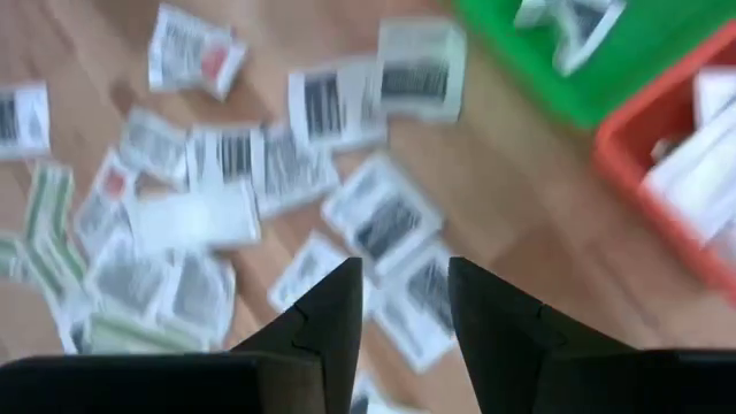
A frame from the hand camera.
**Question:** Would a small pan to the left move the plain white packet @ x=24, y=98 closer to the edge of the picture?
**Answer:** No

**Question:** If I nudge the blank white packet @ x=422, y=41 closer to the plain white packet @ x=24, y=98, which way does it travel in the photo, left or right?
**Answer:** Left

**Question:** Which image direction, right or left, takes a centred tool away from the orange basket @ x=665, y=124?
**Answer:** Left

